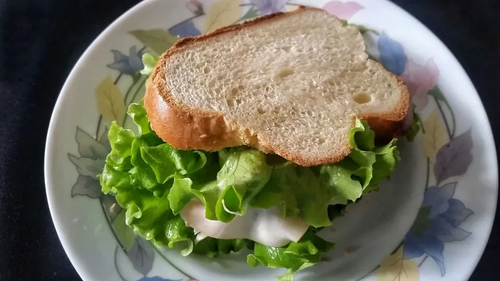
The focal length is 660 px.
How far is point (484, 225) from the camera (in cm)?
32.6
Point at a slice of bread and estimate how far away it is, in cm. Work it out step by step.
Location: (273, 88)
Opposite edges: (146, 92), (404, 86)
Span in the image = √((404 - 146)² + (92 - 86)²) = 258 px
Physical span ≈ 13.0 cm
Distance from the camera = focal length × physical span / span in the image = 660 × 13.0 / 258 = 33.3 cm
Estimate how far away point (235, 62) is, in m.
0.337
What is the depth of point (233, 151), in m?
0.325
